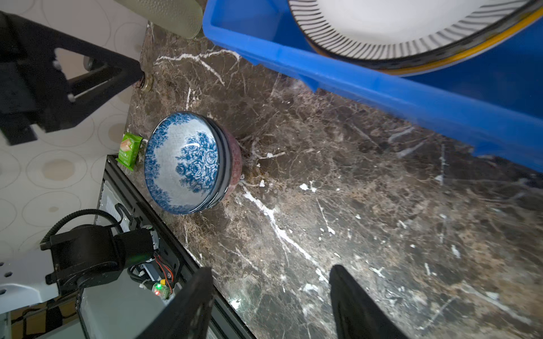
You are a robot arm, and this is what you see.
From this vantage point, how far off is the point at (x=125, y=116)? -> Approx. 54.3 cm
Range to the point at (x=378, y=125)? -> Approx. 19.7 cm
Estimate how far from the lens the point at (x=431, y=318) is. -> Approx. 17.4 cm
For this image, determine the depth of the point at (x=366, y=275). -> Approx. 20.1 cm
